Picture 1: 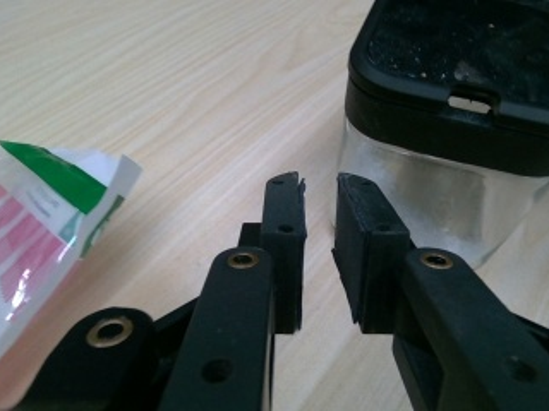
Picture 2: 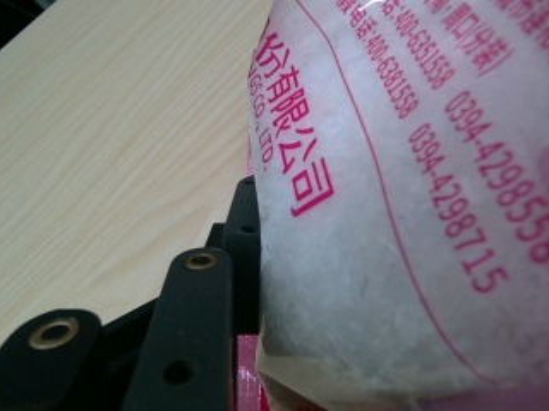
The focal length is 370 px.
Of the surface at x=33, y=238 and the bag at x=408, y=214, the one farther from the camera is the surface at x=33, y=238.
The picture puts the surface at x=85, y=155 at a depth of 23.9 centimeters.
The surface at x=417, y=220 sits 5.9 centimeters from the camera.
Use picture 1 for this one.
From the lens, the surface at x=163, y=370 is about 6.4 centimeters away.
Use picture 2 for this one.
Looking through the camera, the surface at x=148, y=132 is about 22.4 centimeters away.
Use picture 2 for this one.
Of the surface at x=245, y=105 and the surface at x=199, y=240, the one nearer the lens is the surface at x=199, y=240.
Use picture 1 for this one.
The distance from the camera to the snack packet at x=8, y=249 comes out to 12.2 centimeters.
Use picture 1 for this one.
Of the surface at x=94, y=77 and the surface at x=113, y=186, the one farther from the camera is the surface at x=94, y=77.
